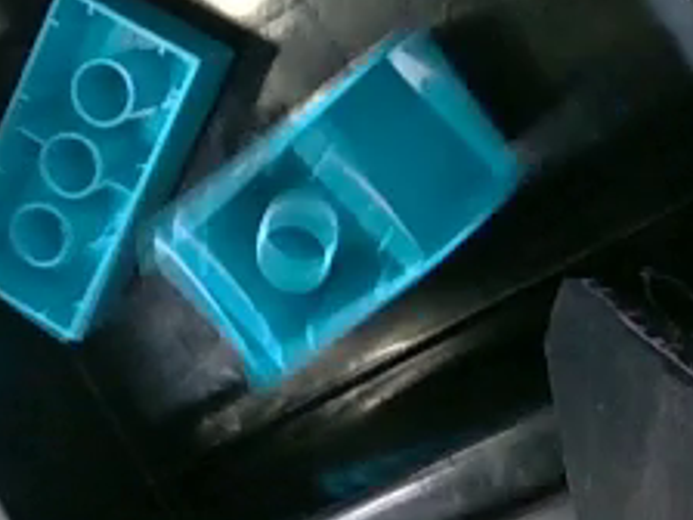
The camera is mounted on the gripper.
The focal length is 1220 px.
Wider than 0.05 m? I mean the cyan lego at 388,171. no
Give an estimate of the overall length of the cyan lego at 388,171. around 0.059 m
